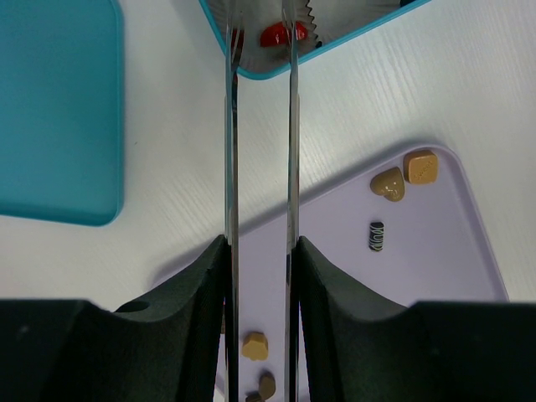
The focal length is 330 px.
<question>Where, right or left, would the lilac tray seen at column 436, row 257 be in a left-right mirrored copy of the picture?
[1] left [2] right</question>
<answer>1</answer>
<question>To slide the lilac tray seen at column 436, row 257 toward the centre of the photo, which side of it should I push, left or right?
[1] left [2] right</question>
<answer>2</answer>
